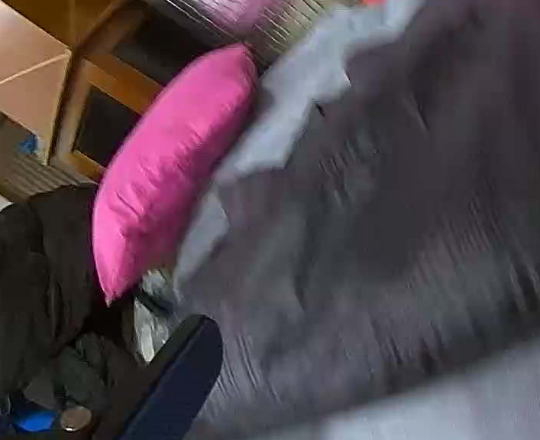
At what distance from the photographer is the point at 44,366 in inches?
28.95

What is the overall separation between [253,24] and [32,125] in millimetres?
666

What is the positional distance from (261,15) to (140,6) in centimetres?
30.5

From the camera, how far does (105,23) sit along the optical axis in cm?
95.4

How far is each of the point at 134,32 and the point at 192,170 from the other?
56.8cm

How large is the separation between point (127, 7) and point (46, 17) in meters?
0.200

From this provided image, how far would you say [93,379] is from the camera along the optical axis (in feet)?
2.384

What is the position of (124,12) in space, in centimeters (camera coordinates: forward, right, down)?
(98.4, -36.3, -45.3)

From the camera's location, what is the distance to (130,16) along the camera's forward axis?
0.991 m

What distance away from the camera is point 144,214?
631mm

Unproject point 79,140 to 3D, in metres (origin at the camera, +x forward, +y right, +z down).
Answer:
(1.124, -0.498, -0.182)

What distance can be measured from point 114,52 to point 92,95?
10.4cm

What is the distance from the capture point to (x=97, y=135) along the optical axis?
108.9 centimetres

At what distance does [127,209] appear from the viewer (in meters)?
0.641

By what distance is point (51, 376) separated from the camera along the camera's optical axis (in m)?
0.728

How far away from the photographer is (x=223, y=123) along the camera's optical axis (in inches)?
23.08

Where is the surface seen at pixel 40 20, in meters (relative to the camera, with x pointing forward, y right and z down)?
(0.898, -0.545, -0.407)
